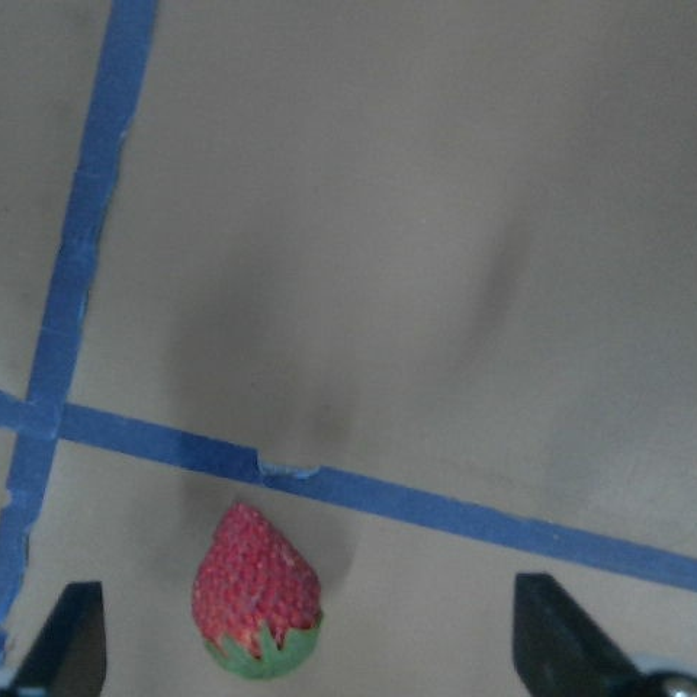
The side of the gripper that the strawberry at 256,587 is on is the left.
